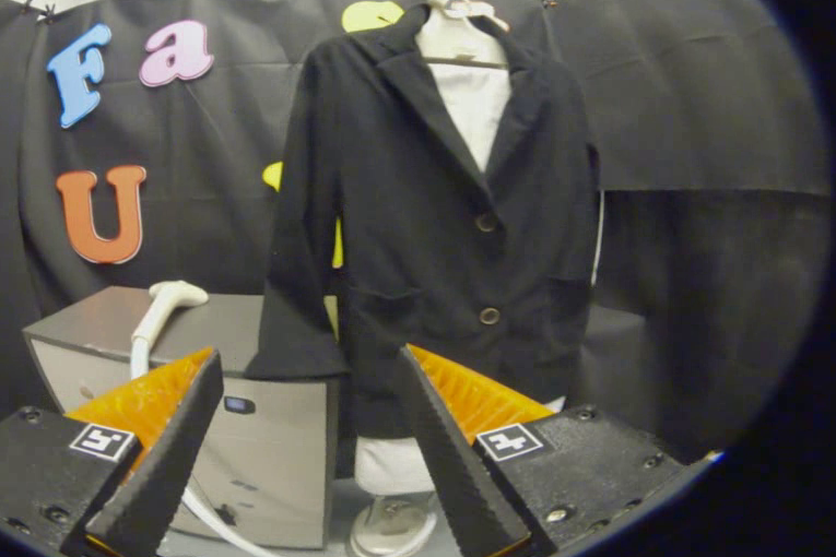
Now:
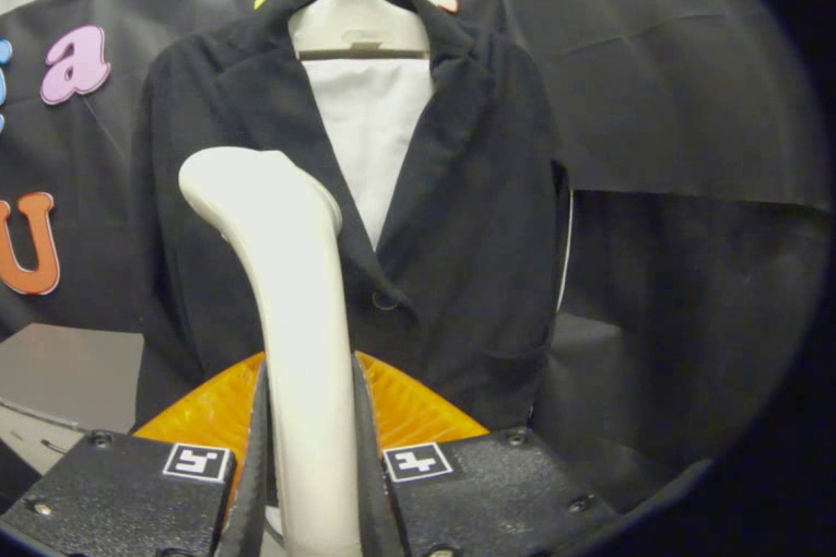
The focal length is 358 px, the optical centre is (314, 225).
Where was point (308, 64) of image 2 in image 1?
[431, 66]
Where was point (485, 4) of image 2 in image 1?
[531, 28]
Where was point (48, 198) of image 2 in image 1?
[141, 170]
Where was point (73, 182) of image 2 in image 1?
[168, 158]
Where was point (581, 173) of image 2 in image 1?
[610, 175]
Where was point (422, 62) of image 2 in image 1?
[502, 72]
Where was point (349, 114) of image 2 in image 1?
[458, 100]
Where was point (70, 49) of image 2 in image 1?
[172, 39]
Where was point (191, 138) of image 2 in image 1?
[358, 112]
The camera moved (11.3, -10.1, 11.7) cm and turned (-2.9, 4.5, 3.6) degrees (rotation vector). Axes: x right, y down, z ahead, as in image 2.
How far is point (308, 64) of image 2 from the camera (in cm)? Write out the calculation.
Same point in image 1: (431, 66)
Lens distortion: too large to triangulate
Depth ≈ 28.9 cm
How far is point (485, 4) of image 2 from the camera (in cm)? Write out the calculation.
Same point in image 1: (531, 28)
Lens distortion: too large to triangulate
Depth ≈ 76.1 cm
